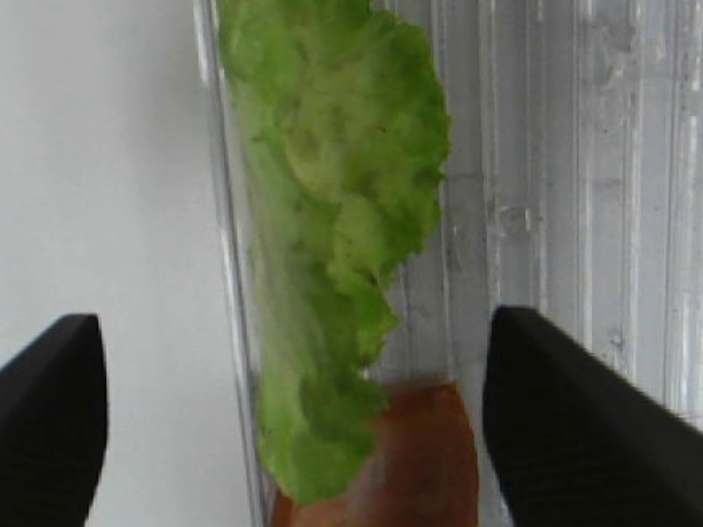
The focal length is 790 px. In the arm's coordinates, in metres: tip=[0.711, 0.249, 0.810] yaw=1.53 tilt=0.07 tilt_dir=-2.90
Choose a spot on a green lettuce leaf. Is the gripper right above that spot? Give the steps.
Green lettuce leaf: at (336, 92)
Where the gripper would land: (291, 356)
Gap right in the image ≈ 0.009 m
Gap up in the image ≈ 0.027 m
Image right, in the arm's axes = (cos(yaw), sin(yaw)) = (cos(1.53), sin(1.53)) = (0.041, 0.999)
Image up, in the arm's axes = (-sin(yaw), cos(yaw)) = (-0.999, 0.041)
Move = gap right × image right + gap up × image up = 0.009 × (0.041, 0.999) + 0.027 × (-0.999, 0.041) = (-0.027, 0.010) m
New position = tip + move = (0.711, 0.249) + (-0.027, 0.010) = (0.684, 0.259) m
Distance to move = √((-0.027)² + 0.010²) = 0.029 m
Lined up (within 0.02 m)? 0.029 ≥ 0.02, so no
